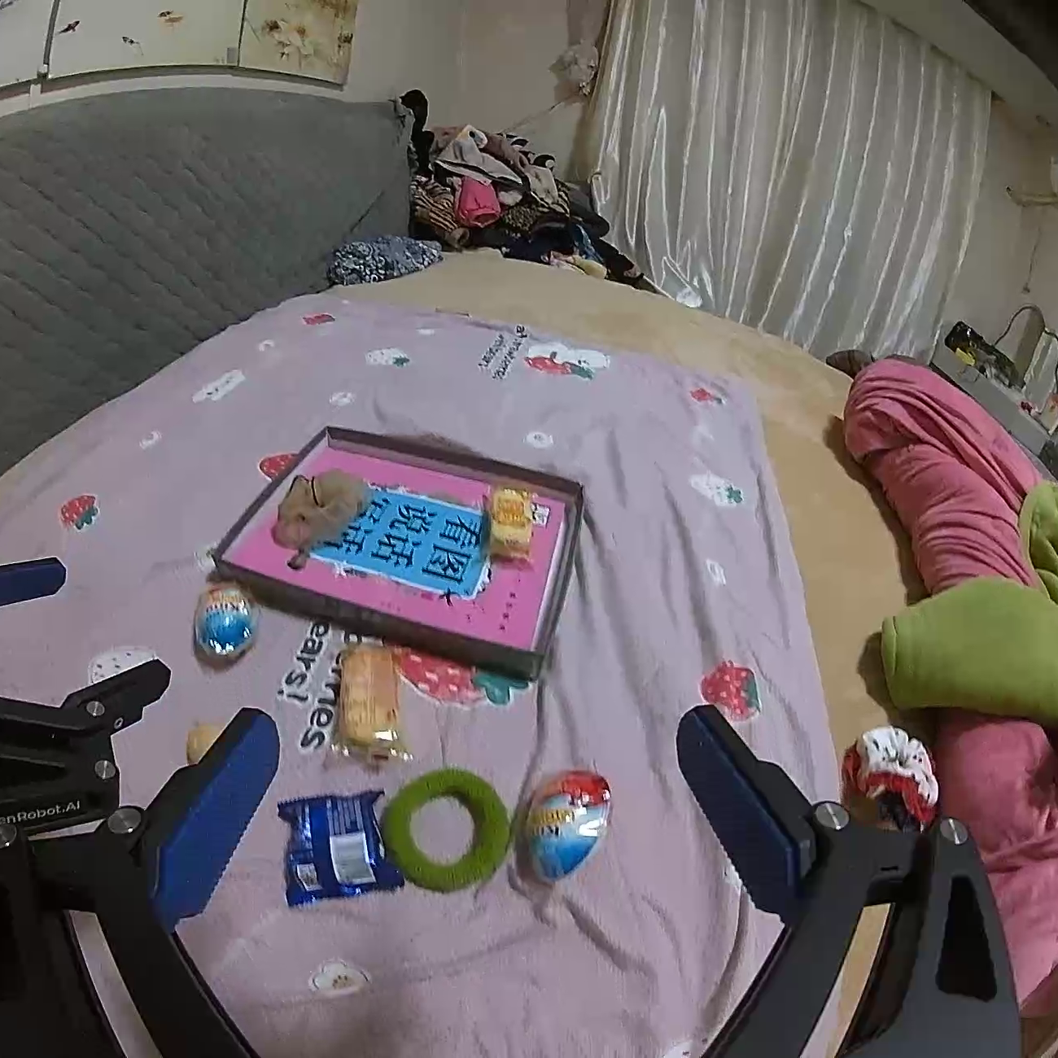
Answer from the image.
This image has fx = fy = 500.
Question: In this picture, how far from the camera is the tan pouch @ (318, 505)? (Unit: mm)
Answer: Maybe 461mm.

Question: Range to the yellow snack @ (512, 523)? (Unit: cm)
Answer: Close to 47.2cm.

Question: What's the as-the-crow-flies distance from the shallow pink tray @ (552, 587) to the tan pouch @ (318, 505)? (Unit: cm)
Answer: That's roughly 23.4cm.

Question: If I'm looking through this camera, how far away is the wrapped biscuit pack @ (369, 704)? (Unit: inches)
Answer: Around 12.7in.

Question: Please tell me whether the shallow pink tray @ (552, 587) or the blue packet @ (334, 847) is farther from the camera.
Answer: Farther: the shallow pink tray

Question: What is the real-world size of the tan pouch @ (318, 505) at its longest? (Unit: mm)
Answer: around 97mm

